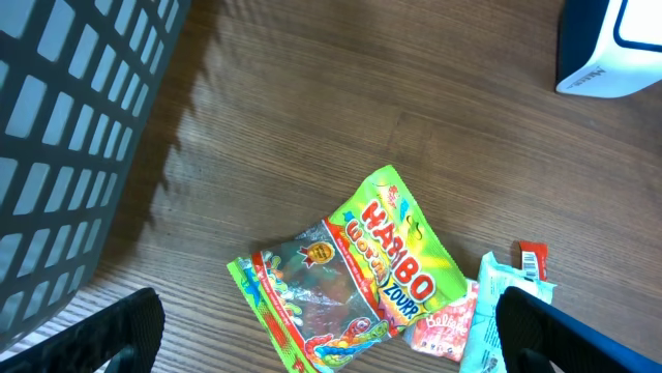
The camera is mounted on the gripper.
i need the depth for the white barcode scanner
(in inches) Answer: ~11.8 inches.
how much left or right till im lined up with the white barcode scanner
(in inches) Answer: 9.9 inches to the right.
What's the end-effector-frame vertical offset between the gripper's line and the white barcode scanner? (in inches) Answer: 2.7 inches up.
